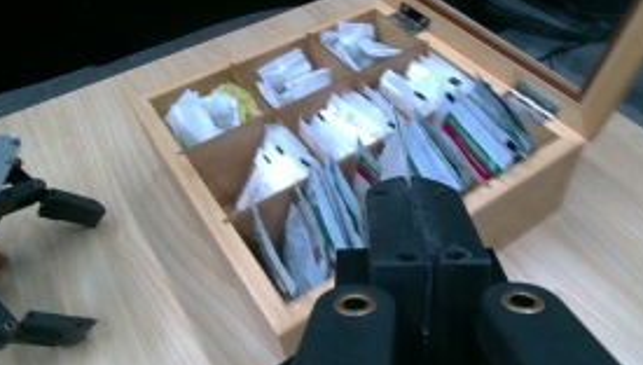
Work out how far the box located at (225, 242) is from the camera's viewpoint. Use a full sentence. The camera depth at the box located at (225, 242) is 11.5 inches.
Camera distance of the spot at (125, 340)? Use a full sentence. The range from the camera to the spot at (125, 340) is 13.4 inches.
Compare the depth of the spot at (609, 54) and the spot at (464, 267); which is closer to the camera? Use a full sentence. In the depth comparison of the spot at (609, 54) and the spot at (464, 267), the closer one is the spot at (464, 267).
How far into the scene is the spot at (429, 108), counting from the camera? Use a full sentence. The distance between the lens and the spot at (429, 108) is 13.9 inches.
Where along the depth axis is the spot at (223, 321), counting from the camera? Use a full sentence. The spot at (223, 321) lies at roughly 13.4 inches from the camera.
